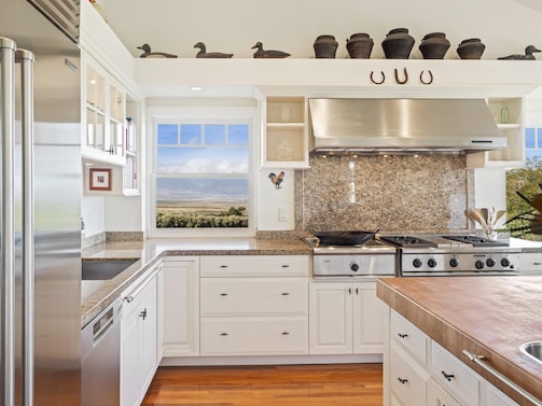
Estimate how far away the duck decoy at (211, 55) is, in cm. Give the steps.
Edges: (196, 54), (233, 54)
Physical span ≈ 30.1 cm
Span in pixels = 233 − 196 = 37 px
Focal length ≈ 470 px
Distance from the camera = focal length × physical span ÷ span in pixels = 470 × 30.1 ÷ 37 = 382.4 cm
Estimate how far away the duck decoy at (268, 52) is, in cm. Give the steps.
Edges: (252, 54), (290, 54)
Physical span ≈ 30.7 cm
Span in pixels = 290 − 252 = 38 px
Distance from the camera = focal length × physical span ÷ span in pixels = 470 × 30.7 ÷ 38 = 379.7 cm
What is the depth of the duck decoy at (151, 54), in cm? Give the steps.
Edges: (139, 55), (178, 56)
Physical span ≈ 31.1 cm
Span in pixels = √((178 − 139)² + (56 − 55)²) = 39 px
Distance from the camera = focal length × physical span ÷ span in pixels = 470 × 31.1 ÷ 39 = 374.8 cm
